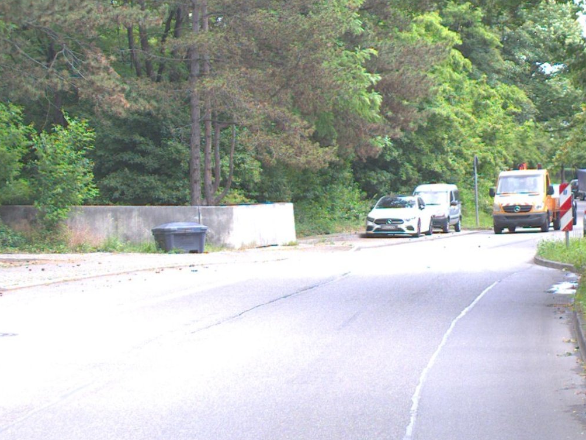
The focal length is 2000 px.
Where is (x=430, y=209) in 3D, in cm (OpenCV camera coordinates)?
(463, -36, 6738)

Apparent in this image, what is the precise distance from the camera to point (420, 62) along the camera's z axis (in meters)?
67.2

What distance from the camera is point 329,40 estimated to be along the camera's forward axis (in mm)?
53578

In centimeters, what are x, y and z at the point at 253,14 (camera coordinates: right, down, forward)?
(-105, -549, 5402)

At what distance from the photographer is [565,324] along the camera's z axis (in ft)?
73.7

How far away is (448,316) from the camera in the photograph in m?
23.9

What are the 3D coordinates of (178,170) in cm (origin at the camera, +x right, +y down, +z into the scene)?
(-337, -145, 5881)

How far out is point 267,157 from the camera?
2370 inches

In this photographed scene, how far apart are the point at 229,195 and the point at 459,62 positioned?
18.7 meters

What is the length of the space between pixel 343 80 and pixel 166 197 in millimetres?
6696

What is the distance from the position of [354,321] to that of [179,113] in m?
36.8

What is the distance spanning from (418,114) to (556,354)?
5041cm

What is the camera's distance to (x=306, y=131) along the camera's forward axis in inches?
2107

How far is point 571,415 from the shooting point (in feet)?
43.7

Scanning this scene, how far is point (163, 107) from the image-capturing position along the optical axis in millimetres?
50968

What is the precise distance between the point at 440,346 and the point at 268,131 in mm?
33941

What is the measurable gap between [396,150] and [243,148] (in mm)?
10696

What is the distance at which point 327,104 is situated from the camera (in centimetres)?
5449
